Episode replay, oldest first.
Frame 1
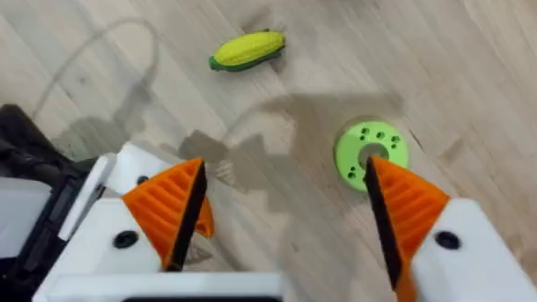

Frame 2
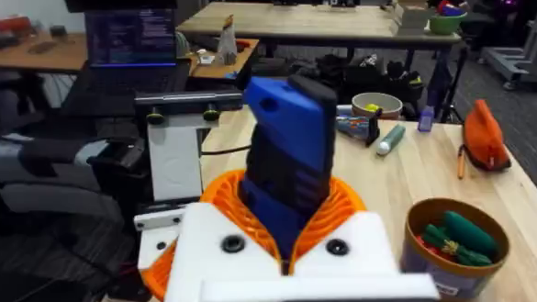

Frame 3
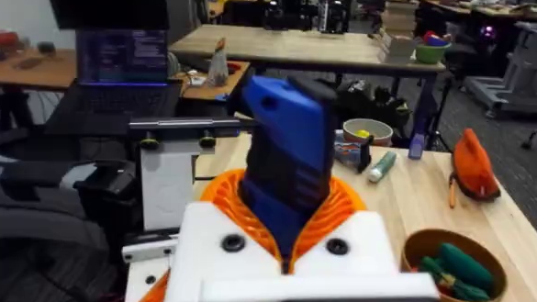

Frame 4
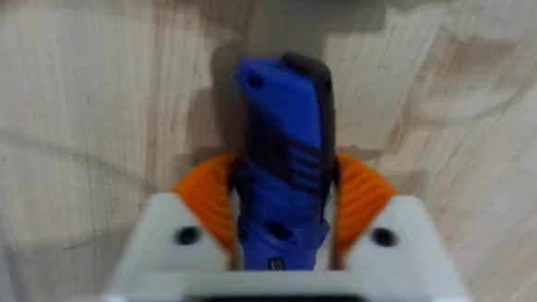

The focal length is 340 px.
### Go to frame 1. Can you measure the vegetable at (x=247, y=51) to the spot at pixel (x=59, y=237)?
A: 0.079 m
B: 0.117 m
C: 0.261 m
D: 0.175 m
C

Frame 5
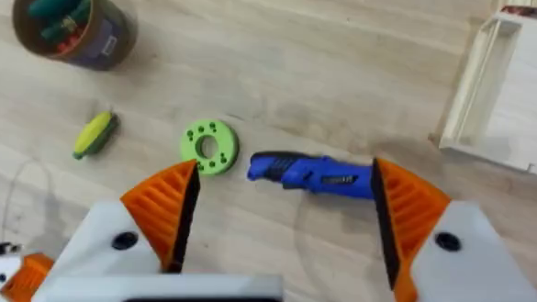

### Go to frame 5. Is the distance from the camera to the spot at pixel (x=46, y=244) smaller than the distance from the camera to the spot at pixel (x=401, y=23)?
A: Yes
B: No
B

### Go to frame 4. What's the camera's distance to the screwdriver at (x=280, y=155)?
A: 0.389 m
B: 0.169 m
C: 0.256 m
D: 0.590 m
B

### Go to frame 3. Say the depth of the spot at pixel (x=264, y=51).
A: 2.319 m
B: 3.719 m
A

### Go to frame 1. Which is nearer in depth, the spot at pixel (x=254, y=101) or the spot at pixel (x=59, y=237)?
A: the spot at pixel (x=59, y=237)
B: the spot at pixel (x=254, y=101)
A

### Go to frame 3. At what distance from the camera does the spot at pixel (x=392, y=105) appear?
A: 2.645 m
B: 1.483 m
A

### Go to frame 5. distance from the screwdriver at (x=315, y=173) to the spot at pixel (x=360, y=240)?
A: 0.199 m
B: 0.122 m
B

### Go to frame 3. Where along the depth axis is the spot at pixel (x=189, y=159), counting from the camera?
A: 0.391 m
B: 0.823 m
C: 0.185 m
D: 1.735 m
A

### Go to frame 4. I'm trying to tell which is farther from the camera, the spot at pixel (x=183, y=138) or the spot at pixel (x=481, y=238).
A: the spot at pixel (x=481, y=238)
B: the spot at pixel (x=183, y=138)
A

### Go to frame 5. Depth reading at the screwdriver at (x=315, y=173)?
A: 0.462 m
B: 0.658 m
A

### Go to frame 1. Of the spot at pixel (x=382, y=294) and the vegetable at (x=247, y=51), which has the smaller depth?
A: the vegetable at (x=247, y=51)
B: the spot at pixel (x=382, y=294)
A

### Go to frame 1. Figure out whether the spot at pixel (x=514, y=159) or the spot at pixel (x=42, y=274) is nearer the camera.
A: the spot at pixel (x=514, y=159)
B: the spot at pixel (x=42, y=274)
B

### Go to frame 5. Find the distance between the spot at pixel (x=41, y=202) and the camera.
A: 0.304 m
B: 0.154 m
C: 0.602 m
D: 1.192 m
C

